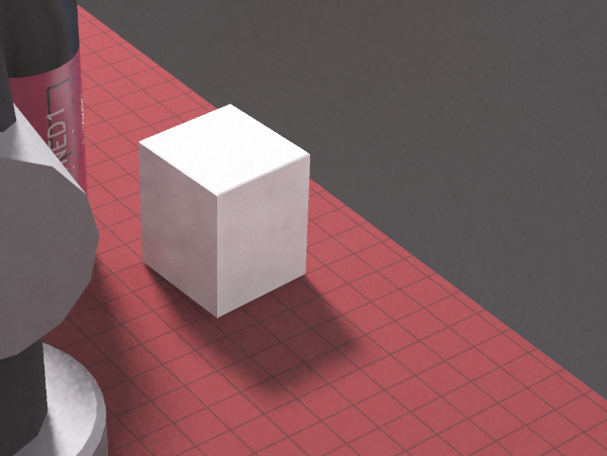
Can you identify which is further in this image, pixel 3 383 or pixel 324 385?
pixel 324 385

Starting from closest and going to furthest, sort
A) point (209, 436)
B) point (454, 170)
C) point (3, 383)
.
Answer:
1. point (3, 383)
2. point (209, 436)
3. point (454, 170)

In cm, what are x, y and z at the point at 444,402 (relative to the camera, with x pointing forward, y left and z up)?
(79.7, -7.0, -8.6)

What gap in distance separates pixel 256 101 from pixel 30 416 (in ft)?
7.20

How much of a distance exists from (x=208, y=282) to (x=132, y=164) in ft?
0.50

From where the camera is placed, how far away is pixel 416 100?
2901 millimetres

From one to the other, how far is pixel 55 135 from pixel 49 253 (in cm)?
19.2

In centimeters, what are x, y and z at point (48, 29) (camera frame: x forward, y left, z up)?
(78.6, 12.4, 9.6)

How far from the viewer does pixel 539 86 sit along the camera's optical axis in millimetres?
2955

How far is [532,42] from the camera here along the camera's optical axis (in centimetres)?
309.6

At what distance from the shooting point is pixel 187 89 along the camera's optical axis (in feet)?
3.41

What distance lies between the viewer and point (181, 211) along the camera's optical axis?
0.83m

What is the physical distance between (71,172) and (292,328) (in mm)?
141

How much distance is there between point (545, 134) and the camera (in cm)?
281.8

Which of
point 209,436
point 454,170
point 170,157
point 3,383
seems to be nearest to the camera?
point 3,383

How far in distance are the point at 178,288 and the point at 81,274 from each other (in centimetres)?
21.6

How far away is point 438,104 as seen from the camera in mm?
2890

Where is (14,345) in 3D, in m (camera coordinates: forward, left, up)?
(0.653, 0.117, -0.047)

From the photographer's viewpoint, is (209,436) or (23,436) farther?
(209,436)

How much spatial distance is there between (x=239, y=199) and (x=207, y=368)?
0.09m

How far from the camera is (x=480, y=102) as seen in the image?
2903mm

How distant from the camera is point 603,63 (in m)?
3.04
